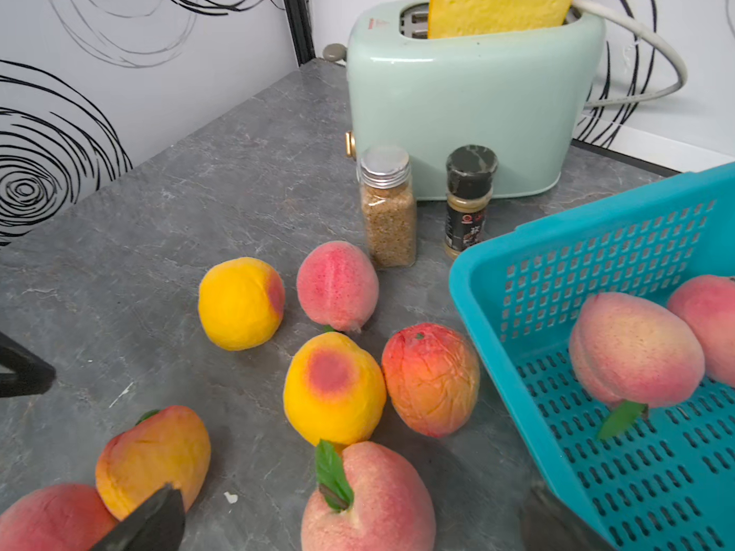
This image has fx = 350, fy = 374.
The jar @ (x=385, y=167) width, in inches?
About 1.9 in.
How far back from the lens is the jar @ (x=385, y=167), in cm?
Roughly 28.9 cm.
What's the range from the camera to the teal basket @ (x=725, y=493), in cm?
It's 22.8 cm away.
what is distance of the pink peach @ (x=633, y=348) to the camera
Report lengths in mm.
It's roughly 220 mm from the lens.
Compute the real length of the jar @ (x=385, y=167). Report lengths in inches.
I'd guess 4.5 in.
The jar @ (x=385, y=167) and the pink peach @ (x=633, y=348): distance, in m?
The distance is about 0.206 m.
